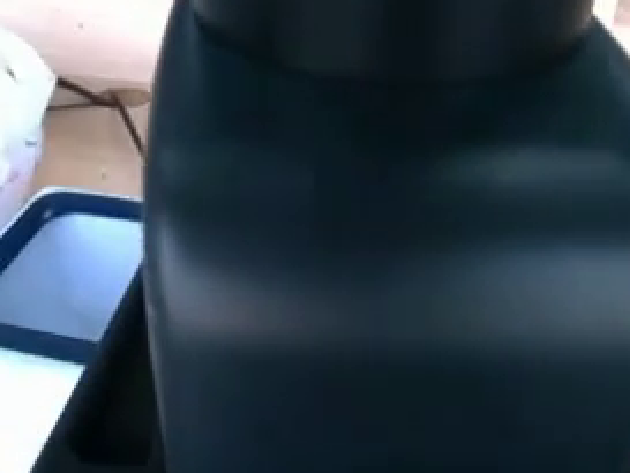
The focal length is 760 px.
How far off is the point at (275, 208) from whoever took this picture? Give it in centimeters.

4.9

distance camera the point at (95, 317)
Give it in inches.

10.2

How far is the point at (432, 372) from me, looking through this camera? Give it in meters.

0.051

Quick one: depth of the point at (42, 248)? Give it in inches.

11.5

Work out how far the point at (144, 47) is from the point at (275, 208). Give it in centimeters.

62.3

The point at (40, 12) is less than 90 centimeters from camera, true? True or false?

true

